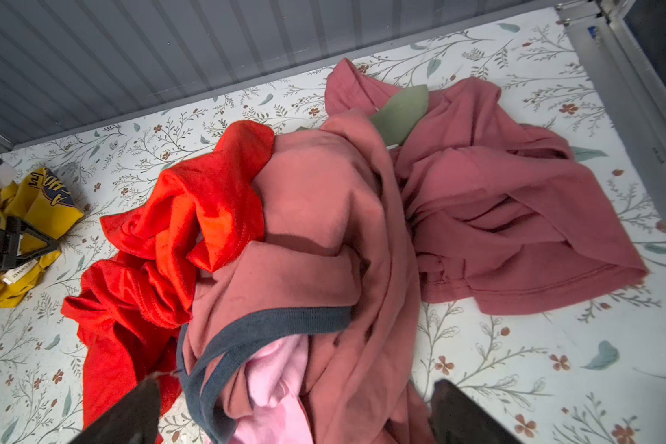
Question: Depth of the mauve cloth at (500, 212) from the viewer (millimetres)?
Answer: Around 219 mm.

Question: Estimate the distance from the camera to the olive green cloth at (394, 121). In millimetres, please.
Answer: Approximately 300 mm.

